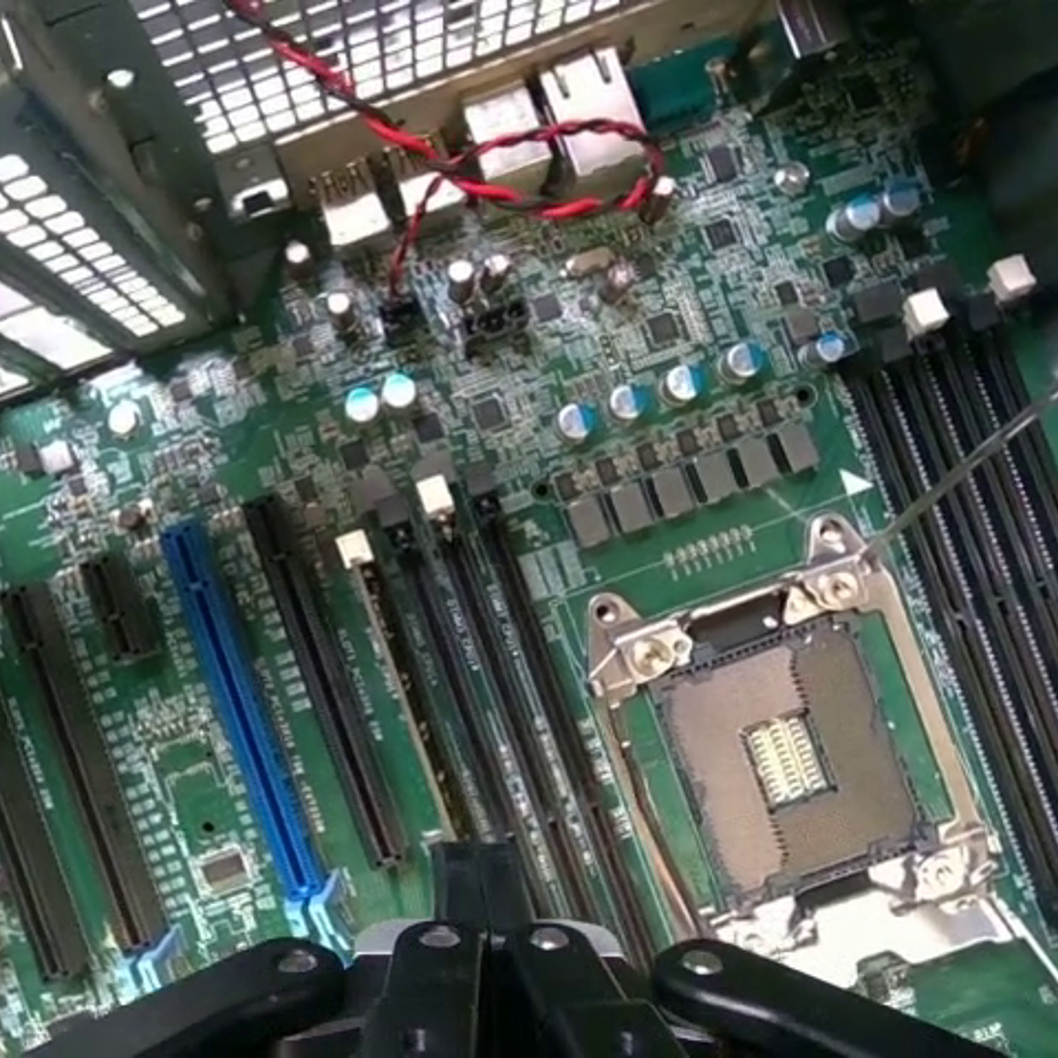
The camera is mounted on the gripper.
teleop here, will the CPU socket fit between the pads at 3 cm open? No.
